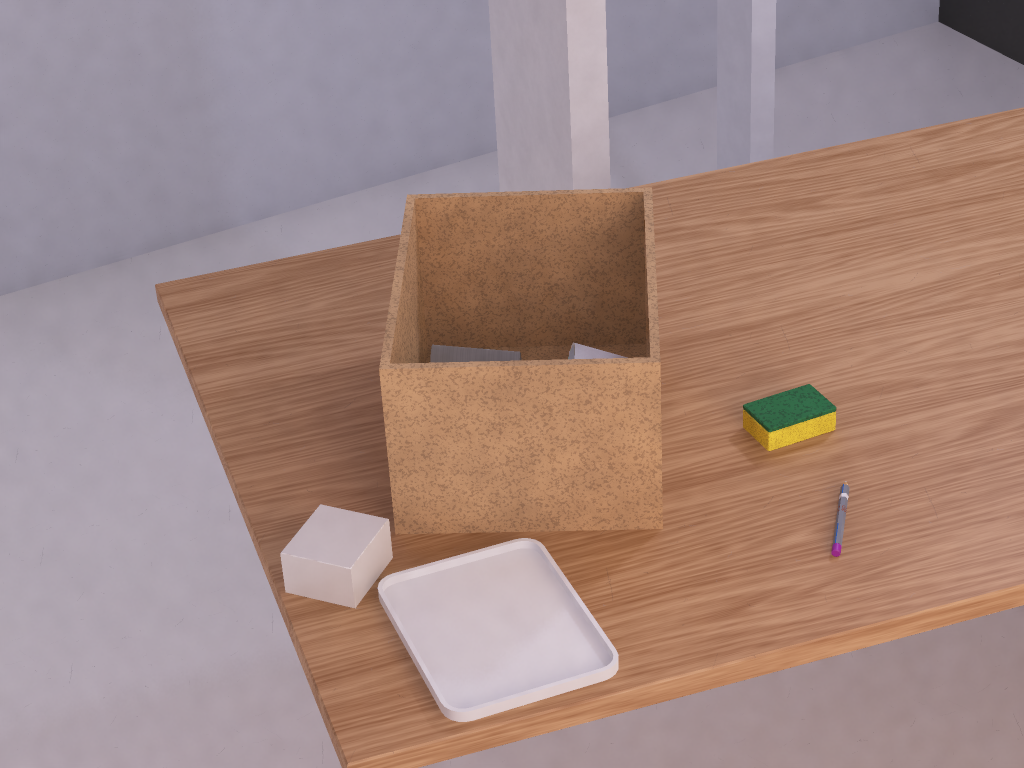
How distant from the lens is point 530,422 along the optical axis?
2.288 metres

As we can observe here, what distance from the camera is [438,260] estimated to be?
103.54 inches

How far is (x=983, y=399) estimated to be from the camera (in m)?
2.546

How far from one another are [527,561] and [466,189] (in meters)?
2.682

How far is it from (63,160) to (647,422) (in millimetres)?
2558

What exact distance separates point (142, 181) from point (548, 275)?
2.207 m

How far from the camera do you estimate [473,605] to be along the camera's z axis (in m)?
2.257

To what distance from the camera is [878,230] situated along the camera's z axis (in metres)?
2.909

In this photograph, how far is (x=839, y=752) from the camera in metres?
3.269

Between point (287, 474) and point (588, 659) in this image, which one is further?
point (287, 474)

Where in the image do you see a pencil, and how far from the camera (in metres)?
(840, 520), 2.341 metres

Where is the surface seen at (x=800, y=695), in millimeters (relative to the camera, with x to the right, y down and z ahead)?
(462, 499, 3383)

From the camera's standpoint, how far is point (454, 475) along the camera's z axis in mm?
2329

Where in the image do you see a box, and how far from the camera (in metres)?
(337,556), 2.256 metres

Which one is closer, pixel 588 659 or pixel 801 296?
pixel 588 659

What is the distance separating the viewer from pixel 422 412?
228.5cm

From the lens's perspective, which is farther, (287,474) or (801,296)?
(801,296)

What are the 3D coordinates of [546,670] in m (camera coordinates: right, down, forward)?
(0.035, 0.293, 2.162)

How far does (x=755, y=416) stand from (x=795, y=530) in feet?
0.610
